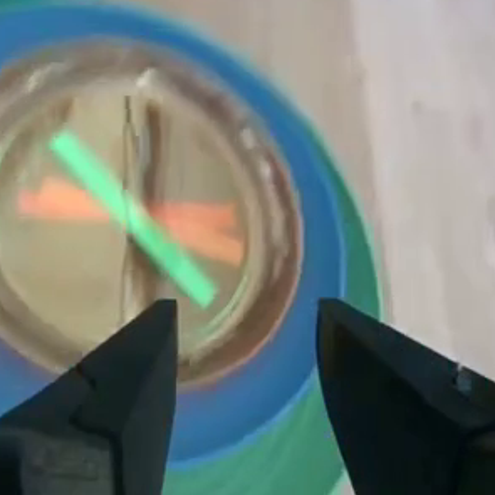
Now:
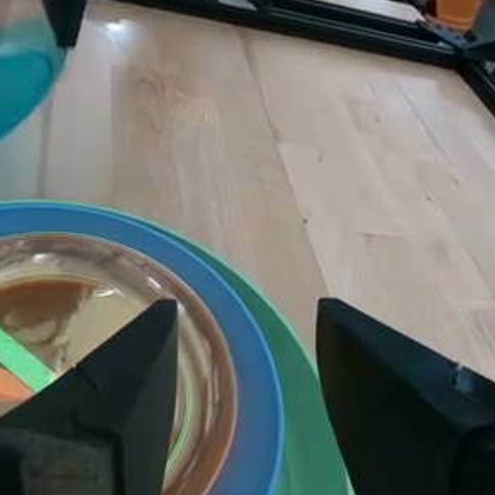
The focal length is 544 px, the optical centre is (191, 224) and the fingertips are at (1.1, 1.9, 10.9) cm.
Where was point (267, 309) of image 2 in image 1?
[334, 173]
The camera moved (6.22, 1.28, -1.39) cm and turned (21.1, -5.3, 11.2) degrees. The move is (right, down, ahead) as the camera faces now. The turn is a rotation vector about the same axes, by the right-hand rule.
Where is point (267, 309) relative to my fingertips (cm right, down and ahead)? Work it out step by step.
Match in image 1: (334, 173)
Lens distortion: small
With the camera's turn undone = (334, 173) rotated by (-21.1, 5.3, -11.2) degrees = (401, 343)
Disparity in x = 401 − 267 = 134 px
Pixels from centre = 401 − 191 = 210 px
Depth = (focal length × move right − pixels from centre × move ahead) ÷ disparity = (544 × 6.22 − 210 × (-1.39)) ÷ 134 = (3383.68 − (-291.9)) ÷ 134 = 3675.58 ÷ 134 = 27.4 cm
Right of the camera = (x − centre x) × depth ÷ focal length = (267 − 191) × 27.4 ÷ 544 = 3.8 cm
Down from the camera = (y − centre y) × depth ÷ focal length = (309 − 224) × 27.4 ÷ 544 = 4.3 cm
Offset = (right, down, depth) − fingertips = (3.8, 4.3, 27.4) − (1.1, 1.9, 10.9) = (2.7, 2.4, 16.5) cm
Is that point where the fingertips would close? no
